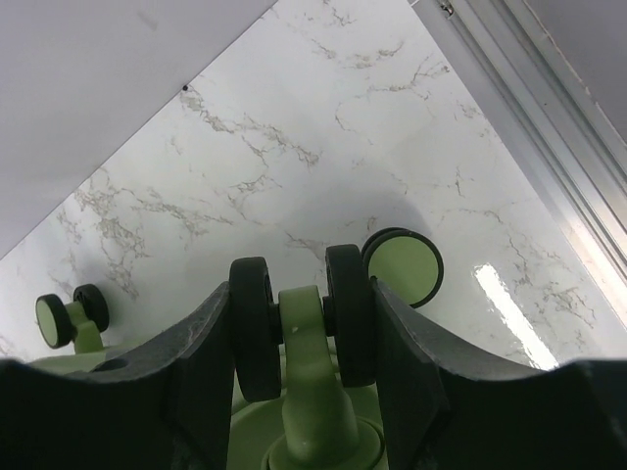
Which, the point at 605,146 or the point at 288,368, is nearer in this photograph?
the point at 288,368

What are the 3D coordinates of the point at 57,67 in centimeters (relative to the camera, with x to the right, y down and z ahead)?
(-17.4, -11.5, 25.9)

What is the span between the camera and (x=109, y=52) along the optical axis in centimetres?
27.2

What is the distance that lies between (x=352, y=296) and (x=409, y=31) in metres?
0.24

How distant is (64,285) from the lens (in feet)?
1.42

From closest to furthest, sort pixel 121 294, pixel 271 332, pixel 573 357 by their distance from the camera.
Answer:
pixel 271 332 → pixel 573 357 → pixel 121 294

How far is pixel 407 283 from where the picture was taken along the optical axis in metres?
0.27

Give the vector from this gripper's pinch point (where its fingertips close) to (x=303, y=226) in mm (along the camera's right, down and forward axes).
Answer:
(-5, -29, 183)

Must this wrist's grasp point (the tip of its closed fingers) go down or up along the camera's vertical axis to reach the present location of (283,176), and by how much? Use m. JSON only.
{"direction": "up", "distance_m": 0.072}

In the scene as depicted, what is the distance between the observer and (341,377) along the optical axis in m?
0.13

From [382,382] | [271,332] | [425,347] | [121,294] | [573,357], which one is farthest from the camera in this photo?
[121,294]

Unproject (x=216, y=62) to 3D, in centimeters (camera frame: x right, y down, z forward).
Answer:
(-8.6, -15.7, 34.3)

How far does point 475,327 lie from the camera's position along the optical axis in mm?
294

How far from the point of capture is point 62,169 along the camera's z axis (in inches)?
14.55

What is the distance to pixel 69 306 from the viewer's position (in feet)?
1.23

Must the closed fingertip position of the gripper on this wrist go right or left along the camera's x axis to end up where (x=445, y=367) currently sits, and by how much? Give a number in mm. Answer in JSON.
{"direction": "right", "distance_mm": 25}

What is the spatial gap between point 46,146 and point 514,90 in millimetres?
386

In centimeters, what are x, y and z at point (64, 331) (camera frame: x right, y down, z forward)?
(-23.4, 9.0, 35.8)

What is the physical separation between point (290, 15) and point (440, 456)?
33.6 cm

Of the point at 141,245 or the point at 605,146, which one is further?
the point at 141,245

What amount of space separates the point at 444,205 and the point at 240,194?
6.91 inches

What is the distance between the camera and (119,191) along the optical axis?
1.292 feet

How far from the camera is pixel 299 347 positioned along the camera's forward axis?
13.4 centimetres

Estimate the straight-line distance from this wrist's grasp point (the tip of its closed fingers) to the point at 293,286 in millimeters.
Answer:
193

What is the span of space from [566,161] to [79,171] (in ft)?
1.44

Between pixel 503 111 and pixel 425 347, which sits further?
pixel 503 111

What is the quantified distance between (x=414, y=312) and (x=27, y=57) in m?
0.28
